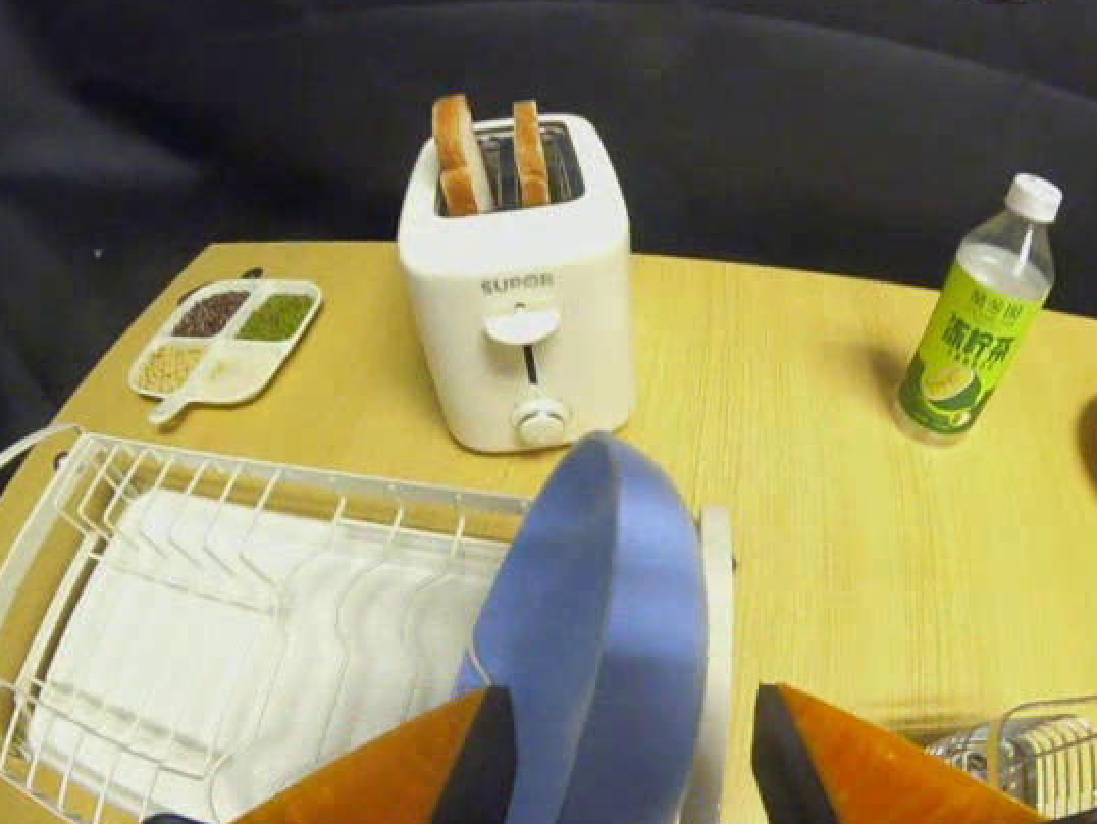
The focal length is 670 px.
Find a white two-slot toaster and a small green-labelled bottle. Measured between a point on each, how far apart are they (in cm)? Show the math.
White two-slot toaster: at (514, 272), depth ≈ 30.4 cm
Small green-labelled bottle: at (1004, 255), depth ≈ 32.4 cm
Gap in the image plane ≈ 26.4 cm
Depth gap = 32.4 − 30.4 = 2.0 cm
Straight-line distance = √(gap in the image plane² + depth gap²) = √(26.4² + 2.0²) = 26.5 cm
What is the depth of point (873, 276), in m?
0.647
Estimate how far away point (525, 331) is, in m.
0.314
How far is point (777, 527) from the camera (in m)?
0.383
